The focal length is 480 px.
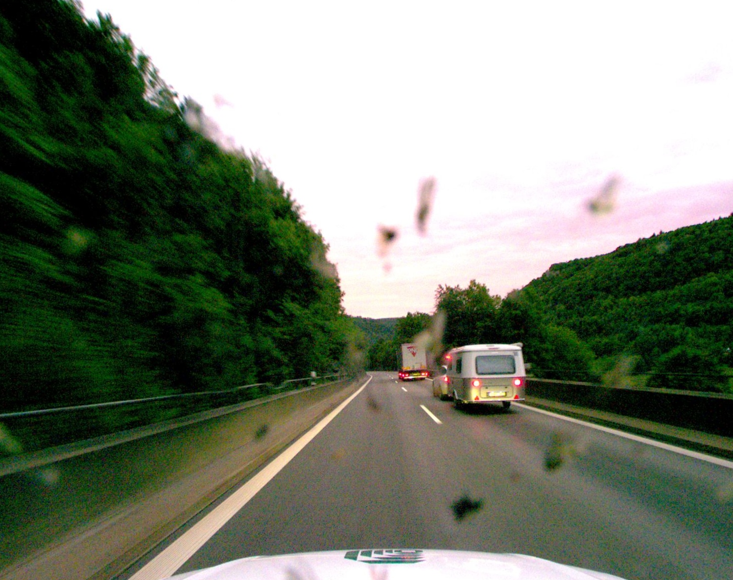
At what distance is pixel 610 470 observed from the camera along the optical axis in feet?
21.0

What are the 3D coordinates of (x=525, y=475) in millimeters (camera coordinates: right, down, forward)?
(2232, 2545, 6358)

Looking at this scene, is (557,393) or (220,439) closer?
(220,439)

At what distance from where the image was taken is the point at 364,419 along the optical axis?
14.4 m

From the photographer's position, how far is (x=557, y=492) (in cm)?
541

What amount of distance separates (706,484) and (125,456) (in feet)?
22.4

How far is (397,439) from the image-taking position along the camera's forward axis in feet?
32.5

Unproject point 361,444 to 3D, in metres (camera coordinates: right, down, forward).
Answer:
(-0.10, 3.07, 9.34)

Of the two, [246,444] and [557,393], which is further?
[557,393]

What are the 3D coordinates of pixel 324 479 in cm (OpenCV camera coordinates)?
(-58, 259, 637)

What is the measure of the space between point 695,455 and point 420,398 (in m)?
16.1

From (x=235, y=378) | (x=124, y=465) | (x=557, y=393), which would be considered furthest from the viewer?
(x=235, y=378)

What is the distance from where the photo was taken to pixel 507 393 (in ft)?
45.7

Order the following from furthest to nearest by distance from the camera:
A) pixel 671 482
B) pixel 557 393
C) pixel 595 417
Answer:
pixel 557 393 → pixel 595 417 → pixel 671 482

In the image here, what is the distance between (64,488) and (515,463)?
593 cm

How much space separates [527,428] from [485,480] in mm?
5607

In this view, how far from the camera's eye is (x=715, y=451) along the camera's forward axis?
7.43 m

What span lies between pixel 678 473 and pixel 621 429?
457 centimetres

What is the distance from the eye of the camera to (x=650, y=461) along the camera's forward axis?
694 cm

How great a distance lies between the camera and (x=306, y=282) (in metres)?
47.4

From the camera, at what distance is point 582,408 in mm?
13624

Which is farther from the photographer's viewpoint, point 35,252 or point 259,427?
point 35,252

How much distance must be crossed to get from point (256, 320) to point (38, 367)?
36.1 meters
